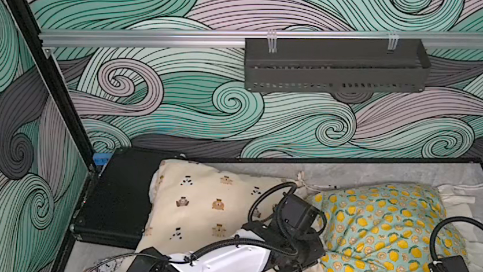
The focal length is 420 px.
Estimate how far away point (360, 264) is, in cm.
89.5
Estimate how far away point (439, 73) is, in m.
1.05
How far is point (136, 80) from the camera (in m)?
1.08
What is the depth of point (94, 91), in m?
1.11
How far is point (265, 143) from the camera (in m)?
1.23
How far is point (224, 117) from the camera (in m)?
1.17
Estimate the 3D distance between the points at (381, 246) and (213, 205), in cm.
38.8
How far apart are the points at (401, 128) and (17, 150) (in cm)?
97.9
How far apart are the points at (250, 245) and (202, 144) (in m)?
0.65
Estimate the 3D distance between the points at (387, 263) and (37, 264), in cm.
81.9
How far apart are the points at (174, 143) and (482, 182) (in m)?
0.89
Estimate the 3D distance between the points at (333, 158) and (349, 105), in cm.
18.7
